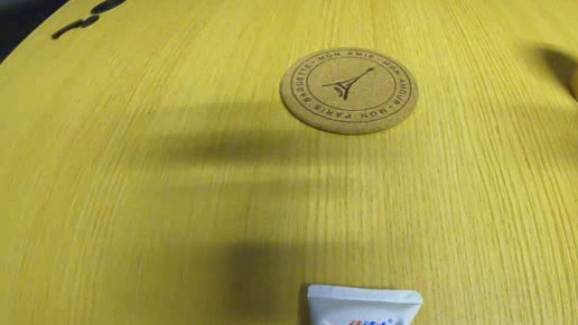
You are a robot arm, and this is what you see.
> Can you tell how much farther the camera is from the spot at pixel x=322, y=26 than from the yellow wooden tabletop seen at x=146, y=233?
Approx. 11.1 cm
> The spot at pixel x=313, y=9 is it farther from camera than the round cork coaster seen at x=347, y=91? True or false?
True
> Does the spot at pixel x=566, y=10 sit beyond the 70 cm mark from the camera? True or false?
False
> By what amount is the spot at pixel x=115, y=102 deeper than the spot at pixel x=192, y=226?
Approx. 7.0 cm
